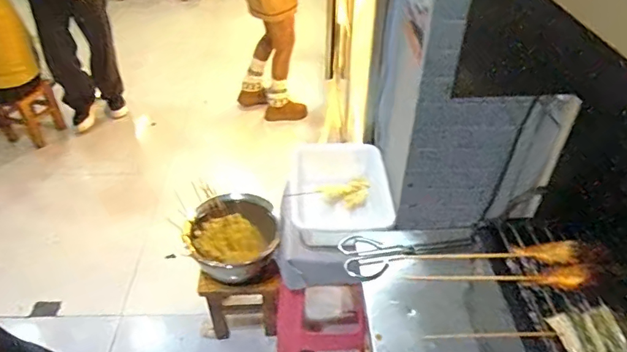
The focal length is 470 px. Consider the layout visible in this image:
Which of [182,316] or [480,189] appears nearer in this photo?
[480,189]

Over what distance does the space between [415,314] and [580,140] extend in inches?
15.86

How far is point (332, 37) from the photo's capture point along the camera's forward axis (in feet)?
8.973

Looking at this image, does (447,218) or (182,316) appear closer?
(447,218)

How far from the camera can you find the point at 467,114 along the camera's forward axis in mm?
1096

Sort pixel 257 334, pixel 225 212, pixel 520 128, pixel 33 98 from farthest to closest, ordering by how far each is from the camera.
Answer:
1. pixel 33 98
2. pixel 257 334
3. pixel 225 212
4. pixel 520 128

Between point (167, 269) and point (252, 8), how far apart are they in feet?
4.241

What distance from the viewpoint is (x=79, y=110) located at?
98.11 inches

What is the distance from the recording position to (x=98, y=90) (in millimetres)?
2506

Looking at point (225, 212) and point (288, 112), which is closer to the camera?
point (225, 212)

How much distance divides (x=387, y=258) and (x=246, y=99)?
1995mm

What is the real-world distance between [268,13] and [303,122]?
0.741 m

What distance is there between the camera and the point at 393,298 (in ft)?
2.766

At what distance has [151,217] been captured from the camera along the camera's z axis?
2.092 m

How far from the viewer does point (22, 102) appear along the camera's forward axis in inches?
88.77

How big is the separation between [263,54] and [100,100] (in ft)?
3.059

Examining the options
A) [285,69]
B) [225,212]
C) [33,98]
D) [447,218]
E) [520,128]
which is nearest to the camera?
[520,128]

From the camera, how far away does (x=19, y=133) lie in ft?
7.929

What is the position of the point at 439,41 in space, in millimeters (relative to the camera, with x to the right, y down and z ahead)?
(265, -283, 1003)

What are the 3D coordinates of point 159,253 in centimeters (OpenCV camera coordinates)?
(-64.6, 32.5, 196.9)

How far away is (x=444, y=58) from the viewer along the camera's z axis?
1.028 metres

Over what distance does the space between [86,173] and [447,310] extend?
203.5 cm

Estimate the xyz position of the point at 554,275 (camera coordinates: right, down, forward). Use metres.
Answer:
(0.320, 0.131, 0.637)
